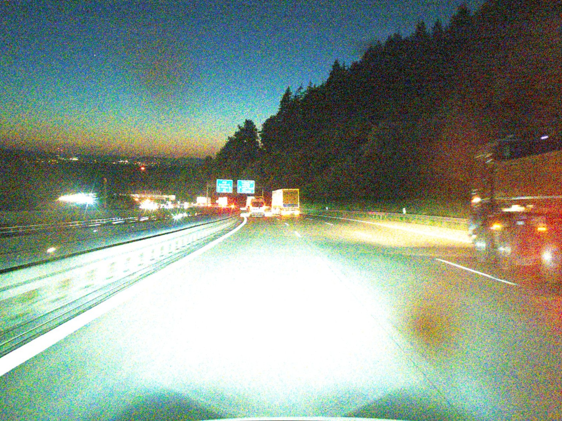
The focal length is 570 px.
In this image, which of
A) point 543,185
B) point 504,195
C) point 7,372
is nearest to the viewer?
point 7,372

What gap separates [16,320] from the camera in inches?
289

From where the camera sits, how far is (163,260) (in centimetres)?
1623

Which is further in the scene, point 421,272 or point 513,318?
point 421,272

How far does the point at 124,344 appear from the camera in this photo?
635 centimetres

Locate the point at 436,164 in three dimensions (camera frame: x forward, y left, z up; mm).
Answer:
(68354, -18687, 5339)

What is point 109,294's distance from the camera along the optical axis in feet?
32.9

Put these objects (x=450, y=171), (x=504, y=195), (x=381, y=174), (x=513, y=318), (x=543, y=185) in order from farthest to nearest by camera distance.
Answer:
1. (x=381, y=174)
2. (x=450, y=171)
3. (x=504, y=195)
4. (x=543, y=185)
5. (x=513, y=318)

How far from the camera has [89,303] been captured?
9187 mm

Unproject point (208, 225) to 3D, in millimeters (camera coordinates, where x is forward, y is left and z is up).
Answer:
(26463, 3394, -665)

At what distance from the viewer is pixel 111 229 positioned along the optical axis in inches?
424

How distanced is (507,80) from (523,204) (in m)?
59.0

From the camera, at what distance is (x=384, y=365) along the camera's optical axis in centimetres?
561

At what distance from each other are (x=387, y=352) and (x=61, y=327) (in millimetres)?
3985

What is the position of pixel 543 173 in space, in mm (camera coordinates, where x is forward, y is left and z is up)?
(12602, -5836, 790)

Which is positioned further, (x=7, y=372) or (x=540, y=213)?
(x=540, y=213)

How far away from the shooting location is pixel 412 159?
74774 millimetres

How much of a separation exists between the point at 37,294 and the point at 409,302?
5984 millimetres

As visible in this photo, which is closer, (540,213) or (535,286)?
(535,286)

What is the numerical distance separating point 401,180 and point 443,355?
221 ft

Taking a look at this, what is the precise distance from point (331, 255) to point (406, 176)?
53.6m

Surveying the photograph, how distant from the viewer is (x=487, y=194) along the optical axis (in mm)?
16557

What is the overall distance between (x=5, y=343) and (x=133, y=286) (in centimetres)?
438
